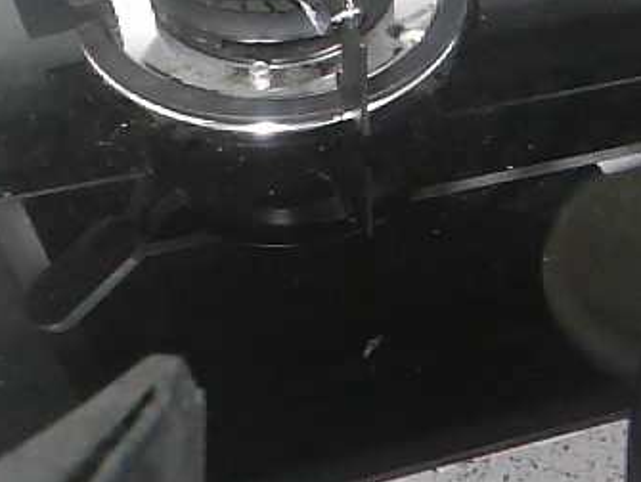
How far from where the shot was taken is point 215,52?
39.8 centimetres

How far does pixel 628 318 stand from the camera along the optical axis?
32.2 cm

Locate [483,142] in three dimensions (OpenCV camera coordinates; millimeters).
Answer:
(66, -40, 377)

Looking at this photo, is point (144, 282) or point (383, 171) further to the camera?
point (383, 171)

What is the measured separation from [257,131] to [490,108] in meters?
0.10

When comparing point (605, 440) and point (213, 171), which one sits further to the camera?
point (213, 171)

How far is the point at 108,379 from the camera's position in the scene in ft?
1.07

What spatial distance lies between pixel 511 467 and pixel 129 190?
18.0cm

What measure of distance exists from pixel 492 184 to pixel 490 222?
0.76 inches

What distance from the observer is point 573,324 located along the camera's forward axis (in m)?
0.32

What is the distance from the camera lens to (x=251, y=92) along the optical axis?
0.39 metres

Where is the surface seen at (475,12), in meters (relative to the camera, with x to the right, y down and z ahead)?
(0.071, -0.105, 0.425)

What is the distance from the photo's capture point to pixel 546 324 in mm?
323

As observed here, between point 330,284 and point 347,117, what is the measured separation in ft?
0.26

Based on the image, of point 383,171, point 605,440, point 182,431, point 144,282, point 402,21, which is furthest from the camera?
point 402,21

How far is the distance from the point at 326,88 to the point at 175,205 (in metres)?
0.08

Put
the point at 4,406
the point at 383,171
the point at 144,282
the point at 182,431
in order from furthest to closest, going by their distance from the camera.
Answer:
the point at 383,171 > the point at 144,282 > the point at 4,406 > the point at 182,431

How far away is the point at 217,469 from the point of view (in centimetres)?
30.2

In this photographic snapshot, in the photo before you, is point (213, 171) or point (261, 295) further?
point (213, 171)

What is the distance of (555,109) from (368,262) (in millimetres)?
110

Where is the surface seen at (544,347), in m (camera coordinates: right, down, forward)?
(0.077, 0.037, 0.318)

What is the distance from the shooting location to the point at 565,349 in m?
0.32

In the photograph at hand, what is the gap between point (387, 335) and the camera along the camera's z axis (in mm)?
326
